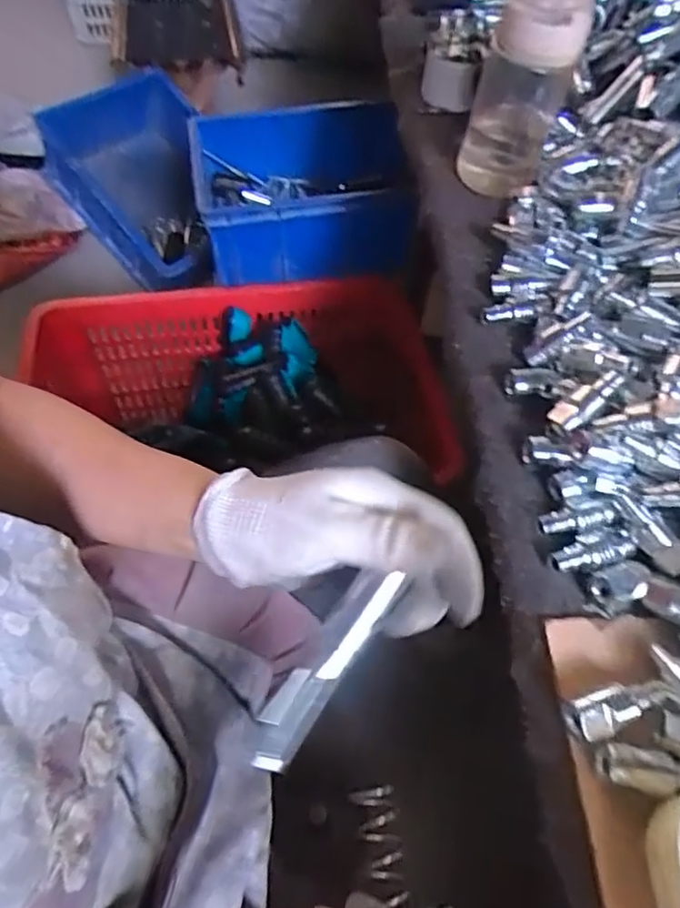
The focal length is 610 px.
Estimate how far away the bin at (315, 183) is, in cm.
94.9
